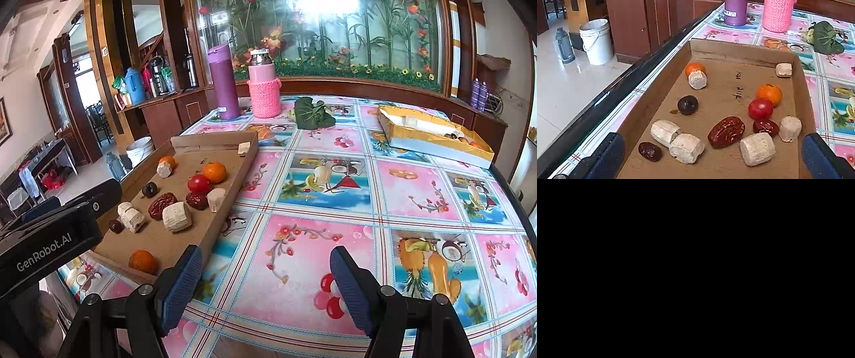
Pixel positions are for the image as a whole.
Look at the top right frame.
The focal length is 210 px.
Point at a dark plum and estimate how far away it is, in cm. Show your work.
Location: (688, 104)
Opposite edges: (677, 105), (698, 105)
Apparent size = 698 - 677 = 21 px
Actual size ≈ 2.8 cm
Distance from the camera = focal length × actual size / apparent size = 210 × 2.8 / 21 = 28.0 cm
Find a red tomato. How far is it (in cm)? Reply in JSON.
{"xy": [760, 108], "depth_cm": 25.5}
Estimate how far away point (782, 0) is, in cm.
47.6
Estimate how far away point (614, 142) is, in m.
0.09
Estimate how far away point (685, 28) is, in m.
0.52
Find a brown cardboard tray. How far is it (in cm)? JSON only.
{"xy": [802, 88], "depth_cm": 28.7}
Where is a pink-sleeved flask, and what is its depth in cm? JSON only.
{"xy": [778, 0], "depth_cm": 47.9}
